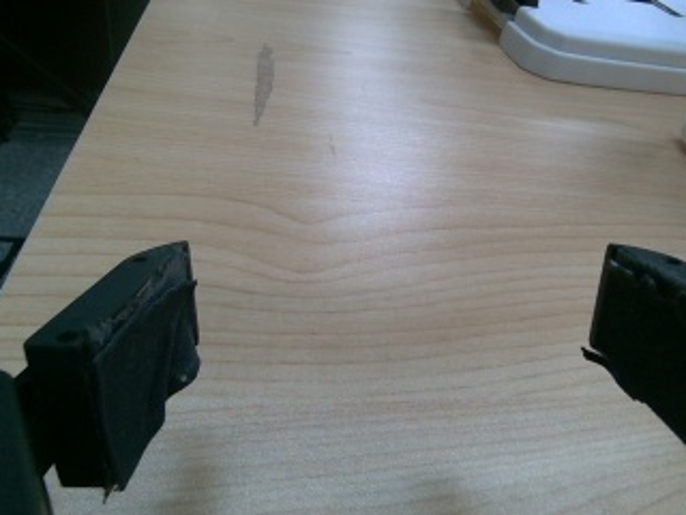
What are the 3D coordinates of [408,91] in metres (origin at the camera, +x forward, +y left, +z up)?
(0.265, -0.037, 0.095)

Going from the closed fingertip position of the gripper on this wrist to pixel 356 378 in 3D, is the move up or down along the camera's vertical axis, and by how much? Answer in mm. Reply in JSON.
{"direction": "down", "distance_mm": 26}

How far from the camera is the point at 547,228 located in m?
0.194

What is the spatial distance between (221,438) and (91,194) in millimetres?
102

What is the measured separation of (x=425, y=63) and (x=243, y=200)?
0.185 meters

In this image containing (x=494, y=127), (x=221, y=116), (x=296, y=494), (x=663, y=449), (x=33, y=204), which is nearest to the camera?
(x=296, y=494)

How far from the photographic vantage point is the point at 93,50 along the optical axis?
1.189 metres

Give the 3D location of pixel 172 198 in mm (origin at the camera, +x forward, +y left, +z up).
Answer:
(168, 61, 21)

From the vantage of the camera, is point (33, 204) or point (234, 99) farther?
point (33, 204)

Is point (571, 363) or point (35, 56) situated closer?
point (571, 363)

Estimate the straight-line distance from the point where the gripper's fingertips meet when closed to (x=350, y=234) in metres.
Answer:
0.060

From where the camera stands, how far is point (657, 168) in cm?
25.1

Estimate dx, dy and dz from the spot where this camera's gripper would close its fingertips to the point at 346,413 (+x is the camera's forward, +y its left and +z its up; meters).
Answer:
(0.008, 0.010, -0.033)

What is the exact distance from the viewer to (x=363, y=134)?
0.222 metres

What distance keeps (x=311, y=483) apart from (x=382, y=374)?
0.117 feet

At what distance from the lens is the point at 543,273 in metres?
0.173

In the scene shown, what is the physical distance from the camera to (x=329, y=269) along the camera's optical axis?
0.157m

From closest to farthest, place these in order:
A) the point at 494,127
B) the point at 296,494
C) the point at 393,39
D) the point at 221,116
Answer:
the point at 296,494 < the point at 221,116 < the point at 494,127 < the point at 393,39

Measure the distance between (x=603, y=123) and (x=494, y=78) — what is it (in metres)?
0.073

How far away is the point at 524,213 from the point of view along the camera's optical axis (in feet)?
0.652

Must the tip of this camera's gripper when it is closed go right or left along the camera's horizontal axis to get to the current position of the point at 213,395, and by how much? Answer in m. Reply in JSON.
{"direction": "left", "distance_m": 0.044}

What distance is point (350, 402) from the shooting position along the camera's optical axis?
0.405 ft

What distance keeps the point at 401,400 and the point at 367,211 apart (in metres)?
0.080

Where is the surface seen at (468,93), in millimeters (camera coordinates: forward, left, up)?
(278, -75, 98)

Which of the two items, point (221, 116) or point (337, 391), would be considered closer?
point (337, 391)

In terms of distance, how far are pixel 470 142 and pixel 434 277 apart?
4.05 inches

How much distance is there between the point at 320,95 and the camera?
0.243m
